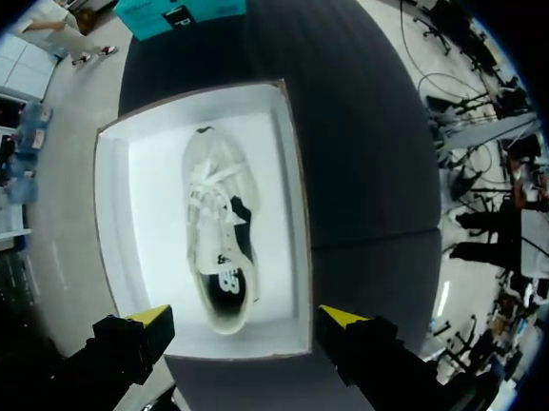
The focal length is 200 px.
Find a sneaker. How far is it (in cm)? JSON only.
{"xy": [222, 195], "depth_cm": 24.1}
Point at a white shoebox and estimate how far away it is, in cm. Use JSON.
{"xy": [142, 221], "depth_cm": 33.4}
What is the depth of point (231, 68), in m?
0.289
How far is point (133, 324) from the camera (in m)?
0.073
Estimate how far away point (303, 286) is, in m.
0.260
